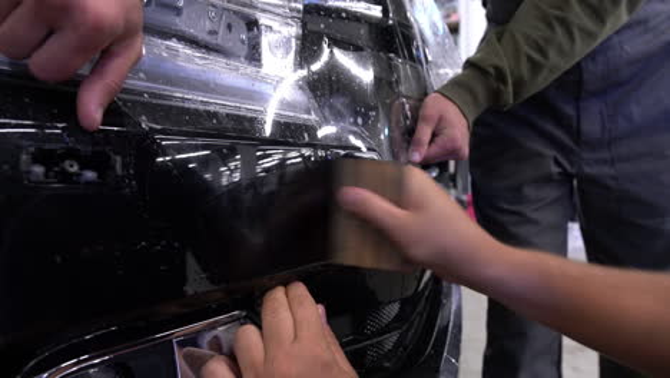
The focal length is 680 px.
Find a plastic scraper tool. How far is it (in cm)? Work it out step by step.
Location: (358, 231)
Opposite edges: (365, 161), (365, 267)
Size in the image = 267 - 161 = 106 px
Physical size ~ 9.8 cm
Distance from the camera = focal length * physical size / size in the image = 680 * 9.8 / 106 = 62.9 cm
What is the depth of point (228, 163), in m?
0.59
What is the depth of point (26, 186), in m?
0.49
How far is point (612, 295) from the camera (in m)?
0.52
